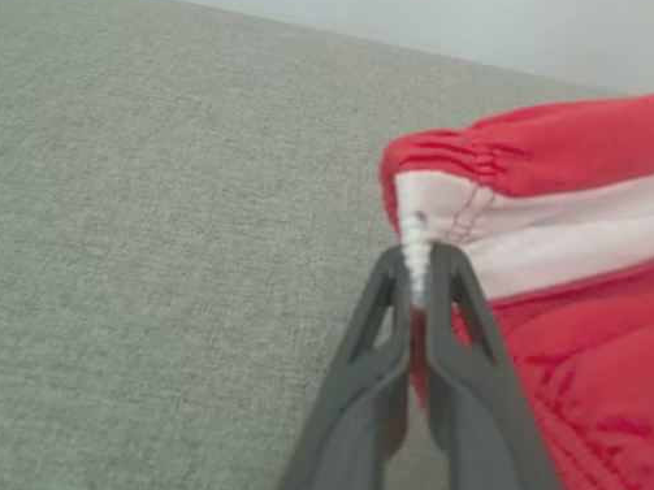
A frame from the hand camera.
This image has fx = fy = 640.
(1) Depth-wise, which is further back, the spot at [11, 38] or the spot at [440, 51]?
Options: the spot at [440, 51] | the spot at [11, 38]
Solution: the spot at [440, 51]
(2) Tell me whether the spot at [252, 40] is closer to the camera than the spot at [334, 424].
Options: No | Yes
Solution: No
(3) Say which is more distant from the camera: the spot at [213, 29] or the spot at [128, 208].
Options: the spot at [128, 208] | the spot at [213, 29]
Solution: the spot at [213, 29]
